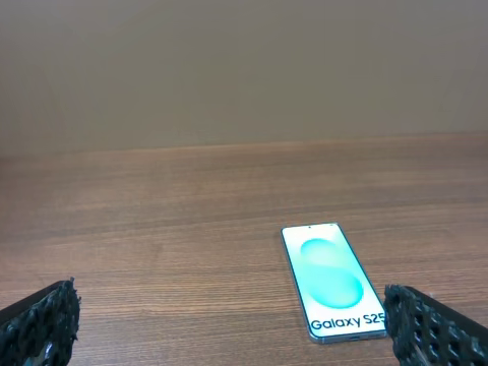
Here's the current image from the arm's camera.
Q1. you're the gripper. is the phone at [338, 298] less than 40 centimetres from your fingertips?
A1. yes

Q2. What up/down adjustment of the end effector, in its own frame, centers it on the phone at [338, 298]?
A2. down 15.3 centimetres

